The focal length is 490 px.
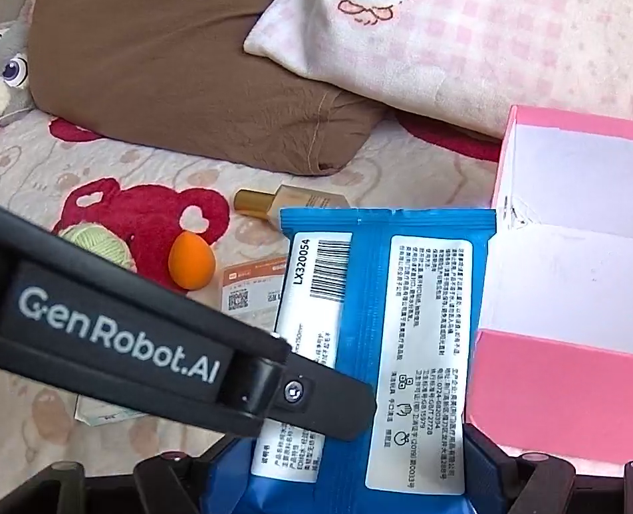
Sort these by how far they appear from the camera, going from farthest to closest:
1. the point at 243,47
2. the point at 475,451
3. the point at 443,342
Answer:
the point at 243,47, the point at 443,342, the point at 475,451

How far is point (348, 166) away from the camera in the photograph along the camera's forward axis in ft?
1.58

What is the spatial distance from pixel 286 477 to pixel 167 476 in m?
0.05

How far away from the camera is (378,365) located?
132mm

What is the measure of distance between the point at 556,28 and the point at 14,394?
0.56 m

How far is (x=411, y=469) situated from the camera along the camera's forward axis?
11.5cm

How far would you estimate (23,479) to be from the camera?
292 millimetres

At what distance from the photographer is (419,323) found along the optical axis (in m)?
0.14

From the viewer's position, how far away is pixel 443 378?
0.411 feet

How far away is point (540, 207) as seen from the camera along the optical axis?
369mm

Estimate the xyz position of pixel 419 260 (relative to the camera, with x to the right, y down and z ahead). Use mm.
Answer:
(31, 1, 148)

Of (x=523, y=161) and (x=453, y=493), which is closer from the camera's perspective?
(x=453, y=493)

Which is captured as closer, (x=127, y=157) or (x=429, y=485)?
(x=429, y=485)

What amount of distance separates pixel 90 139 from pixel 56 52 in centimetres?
16.8

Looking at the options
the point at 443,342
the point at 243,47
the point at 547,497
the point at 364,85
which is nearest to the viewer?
the point at 547,497

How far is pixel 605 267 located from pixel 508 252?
0.257 feet

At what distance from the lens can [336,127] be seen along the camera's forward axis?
47.6cm

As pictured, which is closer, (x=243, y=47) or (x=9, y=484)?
(x=9, y=484)

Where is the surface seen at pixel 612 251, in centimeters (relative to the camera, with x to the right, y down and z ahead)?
(23.3, -1.1, 34.3)

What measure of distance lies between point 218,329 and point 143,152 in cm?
56.6

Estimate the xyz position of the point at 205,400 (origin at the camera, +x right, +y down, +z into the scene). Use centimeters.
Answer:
(-1.7, 2.1, 7.0)

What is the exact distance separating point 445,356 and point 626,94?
14.83 inches

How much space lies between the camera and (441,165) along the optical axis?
445 millimetres
